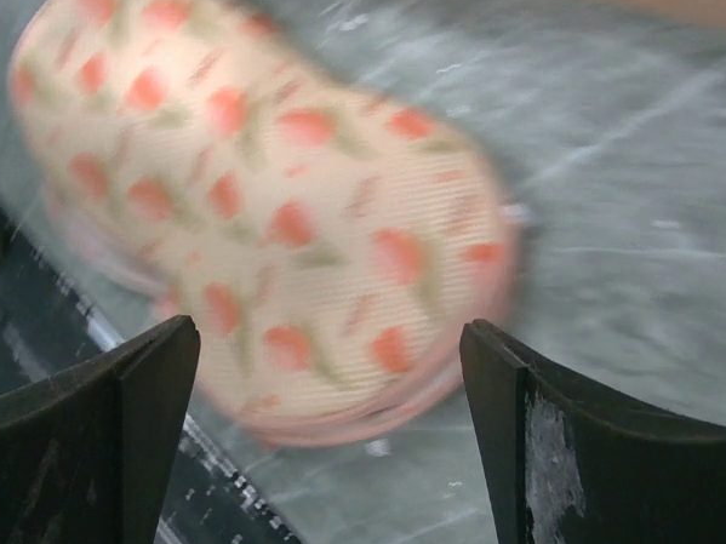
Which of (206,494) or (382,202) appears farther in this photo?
(206,494)

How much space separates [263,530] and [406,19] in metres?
0.306

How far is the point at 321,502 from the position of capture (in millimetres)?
297

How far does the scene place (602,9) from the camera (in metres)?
0.260

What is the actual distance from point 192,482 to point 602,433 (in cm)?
31.4

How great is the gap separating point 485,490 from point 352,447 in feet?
0.241

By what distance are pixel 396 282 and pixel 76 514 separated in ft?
0.549

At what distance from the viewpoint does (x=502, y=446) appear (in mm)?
110

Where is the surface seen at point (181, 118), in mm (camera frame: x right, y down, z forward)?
(-98, -82, 277)

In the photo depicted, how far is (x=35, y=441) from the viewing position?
7.1 centimetres

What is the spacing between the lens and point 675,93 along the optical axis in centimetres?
24.7

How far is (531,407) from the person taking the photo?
0.092 metres

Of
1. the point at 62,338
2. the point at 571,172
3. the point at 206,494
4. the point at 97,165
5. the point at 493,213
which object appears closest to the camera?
the point at 493,213

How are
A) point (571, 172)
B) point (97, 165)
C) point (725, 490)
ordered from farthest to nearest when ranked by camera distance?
point (97, 165)
point (571, 172)
point (725, 490)

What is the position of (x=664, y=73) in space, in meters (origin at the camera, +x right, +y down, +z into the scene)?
(0.143, -0.094, 0.249)

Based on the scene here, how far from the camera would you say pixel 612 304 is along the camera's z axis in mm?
252

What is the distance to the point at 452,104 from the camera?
284 millimetres

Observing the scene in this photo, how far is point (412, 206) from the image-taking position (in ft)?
0.793

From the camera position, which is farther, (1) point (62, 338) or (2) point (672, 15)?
(1) point (62, 338)

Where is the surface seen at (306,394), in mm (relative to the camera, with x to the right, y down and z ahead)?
(-27, 56, 243)

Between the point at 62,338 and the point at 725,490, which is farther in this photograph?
the point at 62,338

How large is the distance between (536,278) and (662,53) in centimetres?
12.1

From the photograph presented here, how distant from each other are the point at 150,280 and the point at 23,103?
13.1 centimetres
